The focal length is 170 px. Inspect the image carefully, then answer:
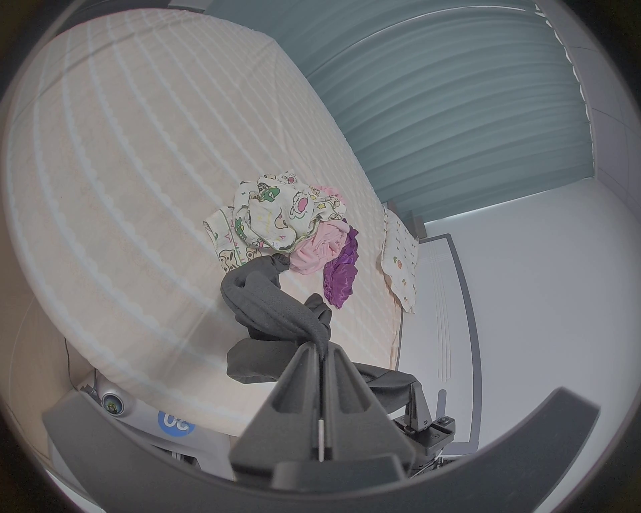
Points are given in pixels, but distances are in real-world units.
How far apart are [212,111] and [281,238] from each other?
36.3 centimetres

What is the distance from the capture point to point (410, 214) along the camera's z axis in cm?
163.7

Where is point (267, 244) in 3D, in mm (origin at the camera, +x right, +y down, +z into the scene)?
(-101, -22, 328)

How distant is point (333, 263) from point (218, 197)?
0.341 meters

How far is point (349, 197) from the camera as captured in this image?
2.604 feet

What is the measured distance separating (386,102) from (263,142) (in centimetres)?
126.3

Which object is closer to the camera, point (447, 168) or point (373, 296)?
point (373, 296)

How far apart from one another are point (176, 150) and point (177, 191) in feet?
0.297

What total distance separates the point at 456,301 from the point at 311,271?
0.963 metres

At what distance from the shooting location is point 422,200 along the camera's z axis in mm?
1492

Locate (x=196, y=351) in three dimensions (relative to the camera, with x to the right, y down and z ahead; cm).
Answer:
(-18.9, 14.6, 21.0)

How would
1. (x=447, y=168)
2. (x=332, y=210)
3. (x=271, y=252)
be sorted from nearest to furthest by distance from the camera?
(x=271, y=252) → (x=332, y=210) → (x=447, y=168)

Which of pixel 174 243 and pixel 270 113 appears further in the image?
pixel 270 113

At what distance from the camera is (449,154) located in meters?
1.093

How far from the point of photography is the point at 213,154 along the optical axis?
0.969 ft

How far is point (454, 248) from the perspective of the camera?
44.68 inches

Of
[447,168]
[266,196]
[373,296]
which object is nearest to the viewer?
[266,196]

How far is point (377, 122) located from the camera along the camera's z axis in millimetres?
1151

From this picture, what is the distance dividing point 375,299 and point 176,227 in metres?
0.769

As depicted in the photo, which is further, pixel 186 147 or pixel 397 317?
pixel 397 317

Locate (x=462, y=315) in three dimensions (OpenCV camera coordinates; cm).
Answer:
(80.3, 33.2, 76.9)

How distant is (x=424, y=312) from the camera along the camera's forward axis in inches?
36.98

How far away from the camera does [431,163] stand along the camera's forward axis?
1.212 m
